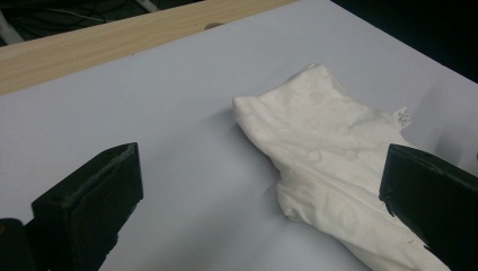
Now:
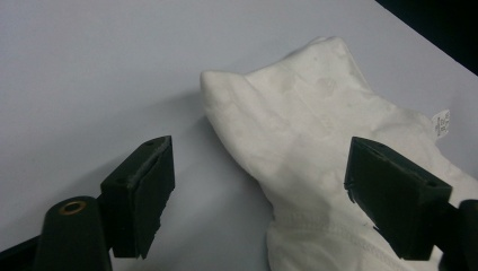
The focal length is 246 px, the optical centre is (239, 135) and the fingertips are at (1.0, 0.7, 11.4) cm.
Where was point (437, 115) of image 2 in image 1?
[398, 111]
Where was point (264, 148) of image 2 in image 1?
[272, 138]
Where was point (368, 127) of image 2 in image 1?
[346, 123]
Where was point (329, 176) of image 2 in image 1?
[314, 153]
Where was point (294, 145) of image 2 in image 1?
[292, 136]
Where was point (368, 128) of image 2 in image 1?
[346, 123]
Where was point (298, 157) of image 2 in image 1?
[294, 143]
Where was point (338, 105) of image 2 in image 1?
[325, 110]
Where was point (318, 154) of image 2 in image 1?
[308, 141]
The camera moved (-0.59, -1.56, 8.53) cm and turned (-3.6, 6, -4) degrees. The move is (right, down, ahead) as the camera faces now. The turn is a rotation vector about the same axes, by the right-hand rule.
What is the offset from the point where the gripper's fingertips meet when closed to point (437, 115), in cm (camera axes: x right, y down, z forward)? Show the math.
Match in image 1: (398, 111)
Lens distortion: small
Corrected for the turn = (398, 111) rotated by (3.6, -6, 4) degrees = (366, 107)
Shift in x = 366 - 437 = -71 px
Pixels from centre = 366 - 239 = 127 px
Depth = (focal length * move right - pixels from centre * move ahead) / shift = (246 * (-0.59) - 127 * 8.53) / (-71) = (-145.14 - 1083.31) / (-71) = -1228.45 / (-71) = 17.3 cm
Right of the camera: about 14.2 cm
Down from the camera: about -1.4 cm
From the fingertips = (right, down, depth) - fingertips = (14.2, -1.4, 17.3) - (1.0, 0.7, 11.4) = (13.2, -2.1, 5.9) cm
If I closed now, would that point be between the fingertips? no
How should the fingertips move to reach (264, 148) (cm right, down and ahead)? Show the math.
Match in image 1: (272, 138)
Lens distortion: small
Corrected for the turn = (272, 138) rotated by (3.6, -6, 4) degrees = (246, 124)
Shift in y = 124 - 148 = -24 px
Pixels from centre = 124 - 135 = -11 px
Depth = (focal length * move down - pixels from centre * move ahead) / shift = (246 * (-1.56) - (-11) * 8.53) / (-24) = (-383.76 - (-93.83)) / (-24) = -289.93 / (-24) = 12.1 cm
Right of the camera = (x - centre x) * depth / focal length = (264 - 239) * 12.1 / 246 = 1.2 cm
Down from the camera = (y - centre y) * depth / focal length = (148 - 135) * 12.1 / 246 = 0.6 cm
From the fingertips = (right, down, depth) - fingertips = (1.2, 0.6, 12.1) - (1.0, 0.7, 11.4) = (0.2, -0.1, 0.7) cm
If I closed now, would that point be between the fingertips? maybe
